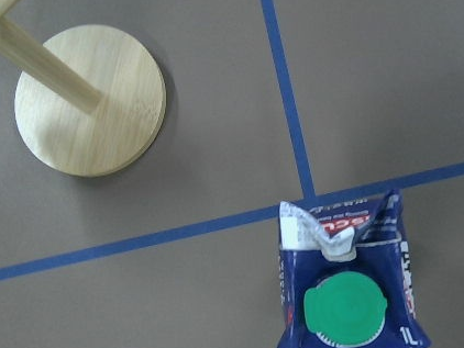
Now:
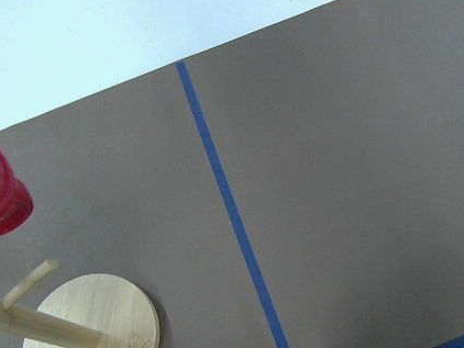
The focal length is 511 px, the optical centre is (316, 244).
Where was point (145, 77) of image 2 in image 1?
out of view
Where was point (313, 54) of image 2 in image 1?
out of view
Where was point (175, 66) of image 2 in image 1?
out of view
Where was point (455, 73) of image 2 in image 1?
out of view
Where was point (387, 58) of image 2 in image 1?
out of view
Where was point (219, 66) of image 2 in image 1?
out of view
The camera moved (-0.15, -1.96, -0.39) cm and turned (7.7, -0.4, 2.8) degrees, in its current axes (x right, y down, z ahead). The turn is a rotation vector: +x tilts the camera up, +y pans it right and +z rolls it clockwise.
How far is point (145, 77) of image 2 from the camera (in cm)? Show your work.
Match in image 1: out of view, so can't triangulate
Depth by eye ≈ 55.9 cm
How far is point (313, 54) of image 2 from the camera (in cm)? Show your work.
Match in image 1: out of view, so can't triangulate
Depth by eye ≈ 54.6 cm
